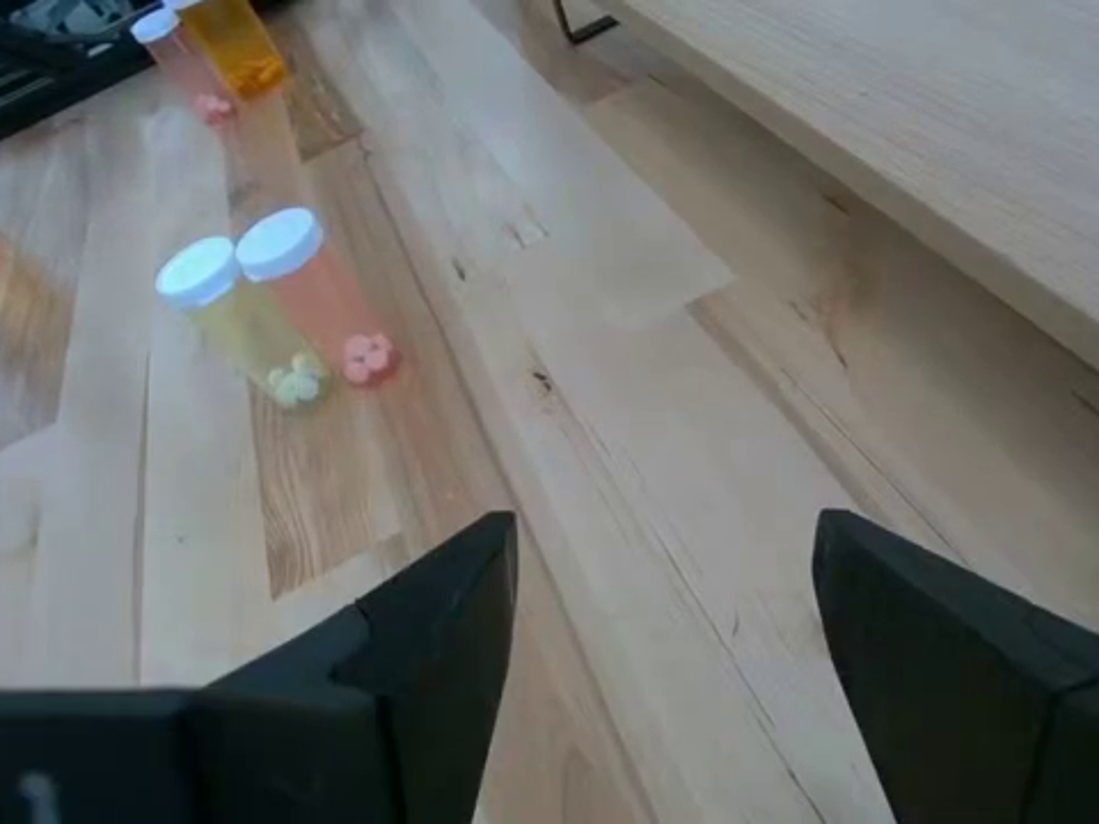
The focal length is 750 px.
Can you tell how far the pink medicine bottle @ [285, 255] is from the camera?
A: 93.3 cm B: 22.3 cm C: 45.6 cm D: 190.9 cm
B
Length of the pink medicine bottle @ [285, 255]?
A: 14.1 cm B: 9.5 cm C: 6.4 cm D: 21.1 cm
C
